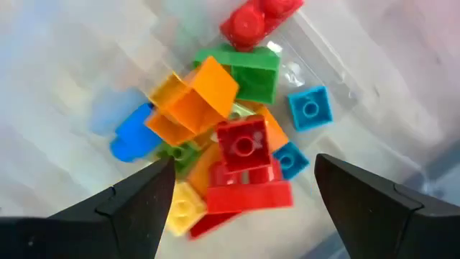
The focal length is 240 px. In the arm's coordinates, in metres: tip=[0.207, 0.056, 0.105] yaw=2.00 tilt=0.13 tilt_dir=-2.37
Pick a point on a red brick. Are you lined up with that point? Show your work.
Red brick: pixel (244, 147)
Where the gripper would land: (248, 142)
Gap right in the picture ≈ -0.003 m
Gap up in the picture ≈ -0.003 m
Picture right, in the arm's axes = (cos(yaw), sin(yaw)) = (cos(2.00), sin(2.00)) = (-0.416, 0.909)
Picture up, in the arm's axes = (-sin(yaw), cos(yaw)) = (-0.909, -0.416)
Move = gap right * picture right + gap up * picture up = -0.003 * (-0.416, 0.909) + (-0.003) * (-0.909, -0.416) = (0.004, -0.001) m
Goal = tip + move = (0.207, 0.056) + (0.004, -0.001) = (0.211, 0.055) m
Length of the move = sqrt(0.004^2 + (-0.001)^2) = 0.004 m
Lined up (within 0.02 m)? 0.004 < 0.02, so yes
